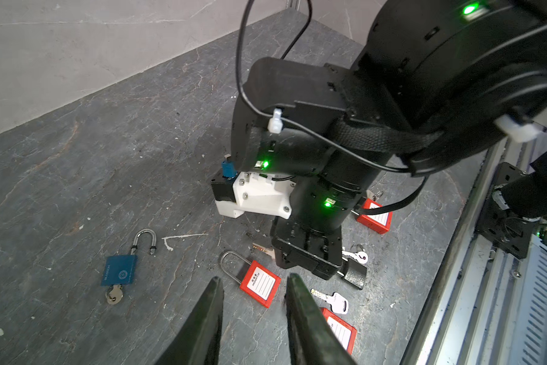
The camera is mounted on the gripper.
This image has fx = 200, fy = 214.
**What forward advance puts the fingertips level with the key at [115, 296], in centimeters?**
~11.3 cm.

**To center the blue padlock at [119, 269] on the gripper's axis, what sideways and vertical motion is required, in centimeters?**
Left: 18.1 cm; down: 14.7 cm.

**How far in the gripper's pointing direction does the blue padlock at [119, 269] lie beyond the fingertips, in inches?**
~5.3 in.

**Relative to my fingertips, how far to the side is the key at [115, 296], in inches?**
Left: 7.1 in.

